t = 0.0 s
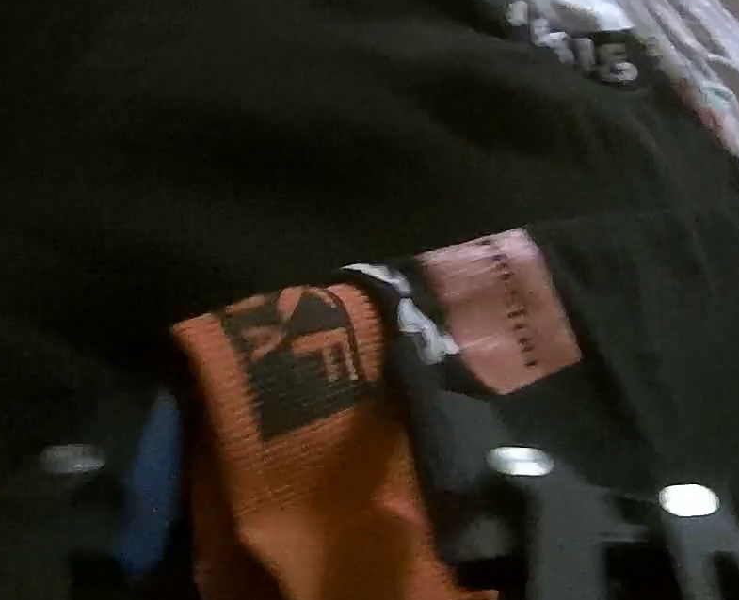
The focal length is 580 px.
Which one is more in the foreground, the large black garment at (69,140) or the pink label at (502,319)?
the large black garment

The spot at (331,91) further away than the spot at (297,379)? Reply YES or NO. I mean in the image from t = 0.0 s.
YES

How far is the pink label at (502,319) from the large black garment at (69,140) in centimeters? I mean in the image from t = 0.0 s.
12.2 centimetres

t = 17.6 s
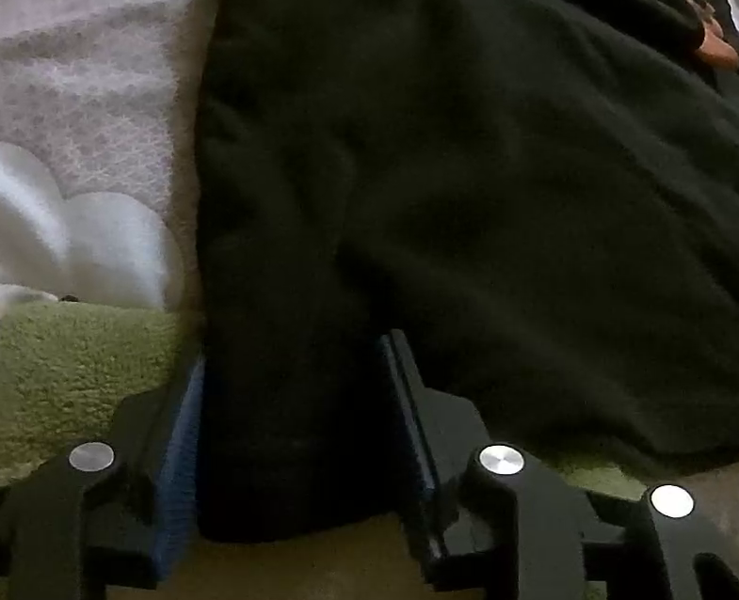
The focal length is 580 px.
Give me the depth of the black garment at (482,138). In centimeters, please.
16.9 centimetres

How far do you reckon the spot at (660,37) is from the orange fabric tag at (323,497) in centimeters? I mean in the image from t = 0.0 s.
35.2 centimetres

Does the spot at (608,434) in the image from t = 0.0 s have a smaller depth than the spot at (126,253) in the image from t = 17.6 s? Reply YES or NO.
NO

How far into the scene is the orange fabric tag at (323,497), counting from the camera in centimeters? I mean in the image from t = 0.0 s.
9.6 centimetres

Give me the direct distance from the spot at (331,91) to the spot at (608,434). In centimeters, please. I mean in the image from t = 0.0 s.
13.5 centimetres

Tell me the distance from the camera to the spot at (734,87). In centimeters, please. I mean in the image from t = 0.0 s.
34.7 centimetres

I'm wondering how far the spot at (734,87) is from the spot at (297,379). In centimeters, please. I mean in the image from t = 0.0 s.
41.0 centimetres

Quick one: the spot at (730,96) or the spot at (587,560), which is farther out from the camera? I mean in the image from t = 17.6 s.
the spot at (730,96)

